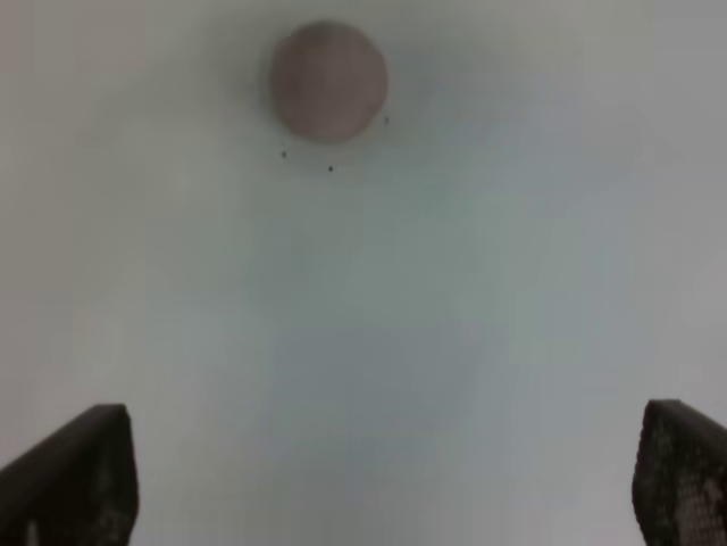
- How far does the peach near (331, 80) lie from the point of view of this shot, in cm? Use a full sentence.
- The peach near (331, 80) lies at roughly 37.1 cm from the camera.
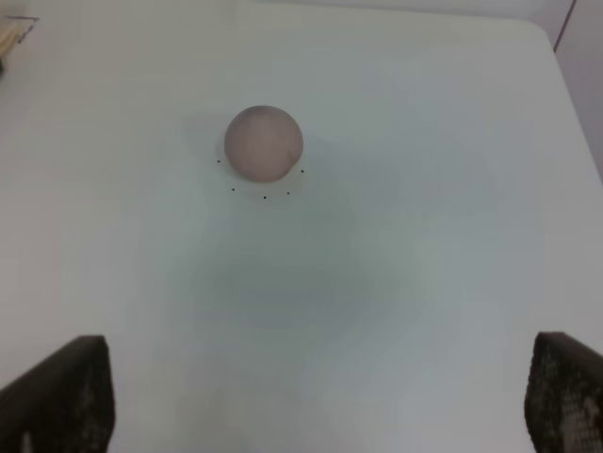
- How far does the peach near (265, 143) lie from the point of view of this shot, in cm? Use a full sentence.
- The peach near (265, 143) lies at roughly 47.1 cm from the camera.
